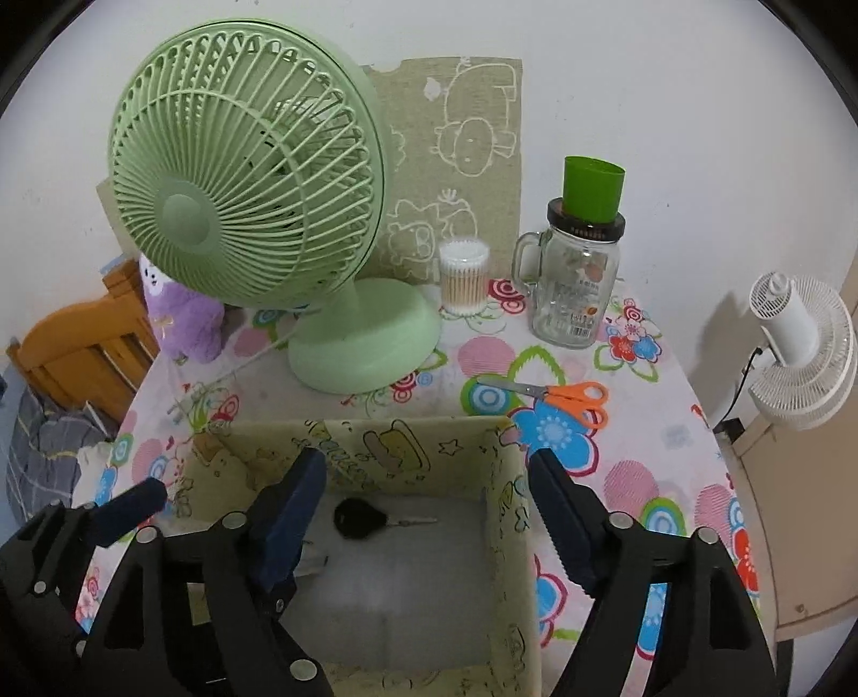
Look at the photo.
Which one is closer up, the black-headed key or the cotton-swab tub?
I'd say the black-headed key.
Which one is closer up, the flowered worktop or the green desk fan?
I'd say the green desk fan.
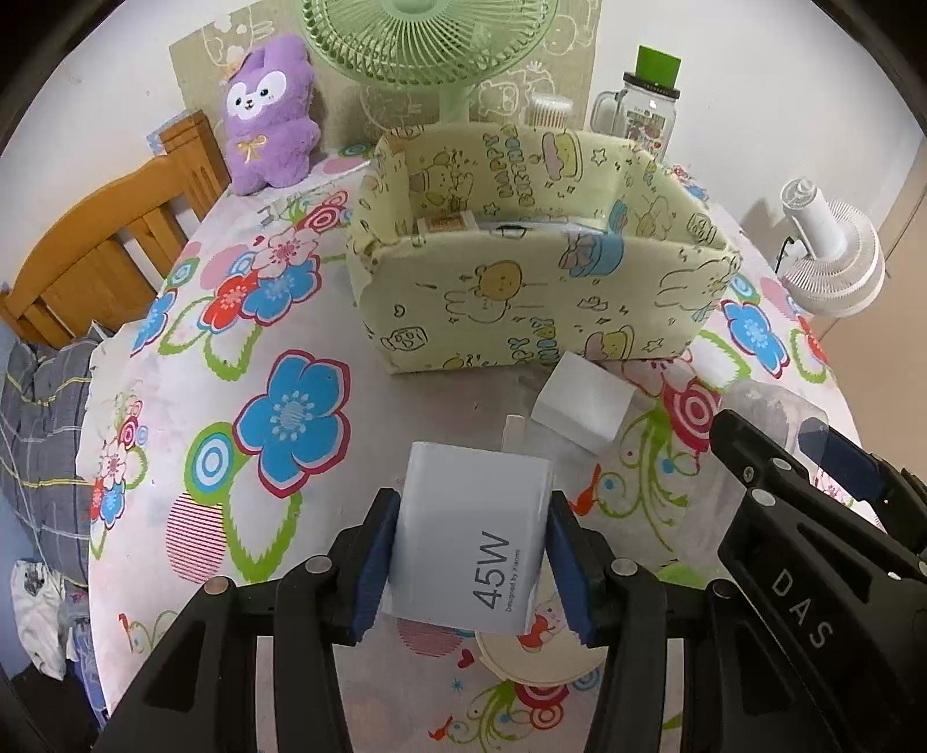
Which one is closer up, the yellow cartoon-printed storage box or the desk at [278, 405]?
I'd say the yellow cartoon-printed storage box.
